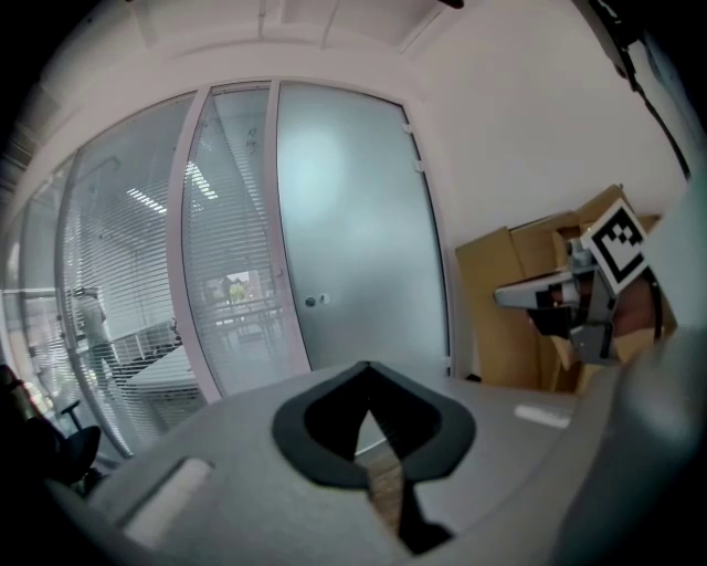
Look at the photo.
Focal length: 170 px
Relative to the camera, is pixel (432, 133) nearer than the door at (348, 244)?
no
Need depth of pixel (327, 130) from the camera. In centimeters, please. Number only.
68.0
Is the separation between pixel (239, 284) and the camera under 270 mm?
no
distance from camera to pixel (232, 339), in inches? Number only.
21.2
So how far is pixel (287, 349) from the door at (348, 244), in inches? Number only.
20.4
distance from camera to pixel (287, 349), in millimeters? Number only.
620
